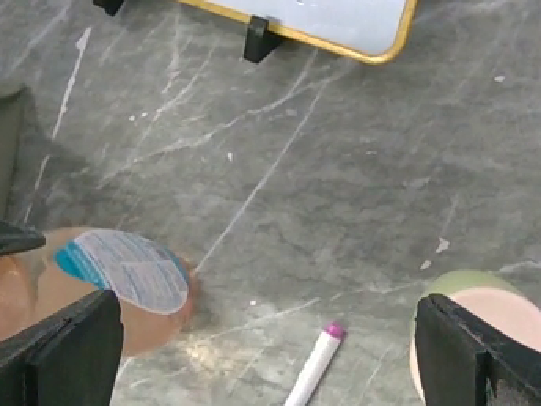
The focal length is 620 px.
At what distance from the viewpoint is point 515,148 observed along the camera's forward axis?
0.385 metres

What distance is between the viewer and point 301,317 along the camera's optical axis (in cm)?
40.6

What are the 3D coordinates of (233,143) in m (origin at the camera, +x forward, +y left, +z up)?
(0.455, 0.027, 0.043)

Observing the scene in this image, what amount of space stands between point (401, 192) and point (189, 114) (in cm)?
17.4

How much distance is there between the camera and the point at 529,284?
0.362 m

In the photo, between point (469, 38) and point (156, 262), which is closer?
point (156, 262)

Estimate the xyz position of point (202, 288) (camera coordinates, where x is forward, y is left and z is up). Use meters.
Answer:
(0.436, 0.048, -0.061)

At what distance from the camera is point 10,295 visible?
0.931 feet

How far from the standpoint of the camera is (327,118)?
1.423ft

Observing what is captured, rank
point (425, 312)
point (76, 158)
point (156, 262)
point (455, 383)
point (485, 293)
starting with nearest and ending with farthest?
point (455, 383), point (425, 312), point (485, 293), point (156, 262), point (76, 158)

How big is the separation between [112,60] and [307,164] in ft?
0.642

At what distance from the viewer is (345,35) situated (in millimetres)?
411

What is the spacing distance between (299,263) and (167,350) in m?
0.113

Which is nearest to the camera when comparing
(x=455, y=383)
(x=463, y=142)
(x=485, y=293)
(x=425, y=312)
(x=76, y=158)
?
(x=455, y=383)

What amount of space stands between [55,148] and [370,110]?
259mm

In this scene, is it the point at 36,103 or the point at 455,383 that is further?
the point at 36,103

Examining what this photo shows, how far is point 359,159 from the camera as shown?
41.8 centimetres

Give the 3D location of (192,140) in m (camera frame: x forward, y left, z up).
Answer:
(0.468, 0.058, 0.046)

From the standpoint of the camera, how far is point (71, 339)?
11.1 cm

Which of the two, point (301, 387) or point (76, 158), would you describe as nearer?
point (301, 387)

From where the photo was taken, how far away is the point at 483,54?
406mm

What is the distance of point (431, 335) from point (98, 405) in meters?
0.073

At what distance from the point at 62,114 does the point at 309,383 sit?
30.1cm
